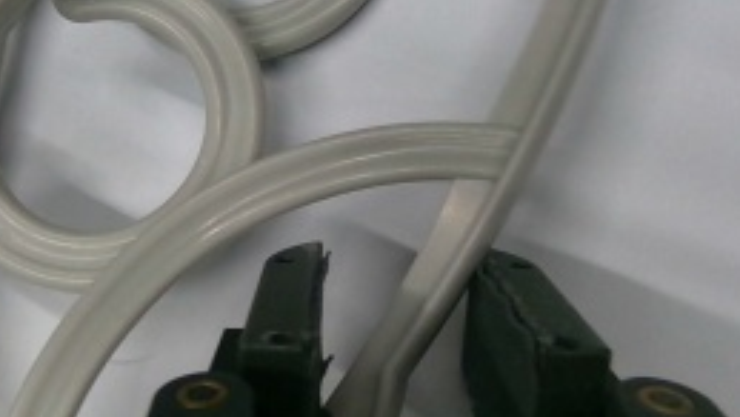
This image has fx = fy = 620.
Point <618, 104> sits 0.121 m from the camera.
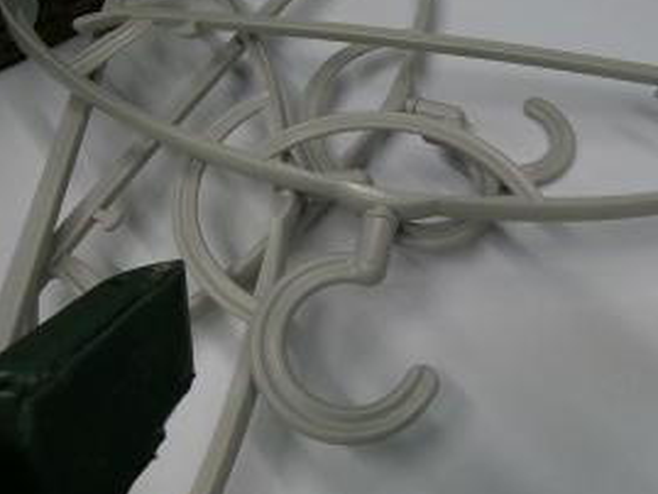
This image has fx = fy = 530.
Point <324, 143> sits 0.267 m from the camera.
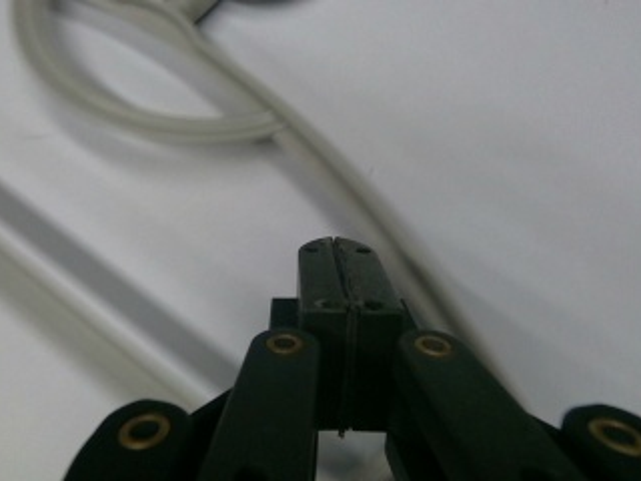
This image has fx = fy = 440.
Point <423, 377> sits 0.064 m from the camera.
